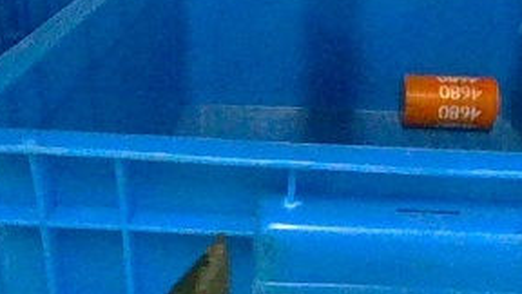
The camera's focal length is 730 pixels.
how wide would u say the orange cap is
approximately 42 millimeters

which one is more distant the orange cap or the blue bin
the orange cap

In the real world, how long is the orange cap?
approximately 80 millimeters

